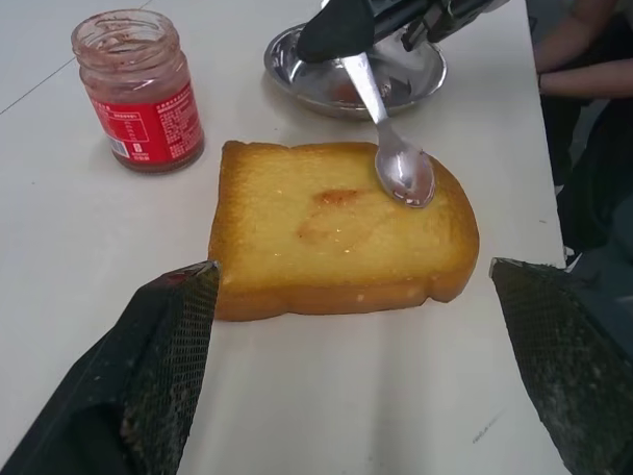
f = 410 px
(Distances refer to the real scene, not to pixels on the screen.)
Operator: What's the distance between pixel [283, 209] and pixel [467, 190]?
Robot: 11.7 centimeters
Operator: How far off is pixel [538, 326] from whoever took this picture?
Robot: 8.1 centimeters
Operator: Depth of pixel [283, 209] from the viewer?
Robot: 21.2 centimeters
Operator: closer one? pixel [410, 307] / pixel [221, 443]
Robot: pixel [221, 443]
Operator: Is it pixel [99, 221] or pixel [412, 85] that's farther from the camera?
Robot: pixel [412, 85]
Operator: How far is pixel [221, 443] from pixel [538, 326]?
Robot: 13.0 centimeters
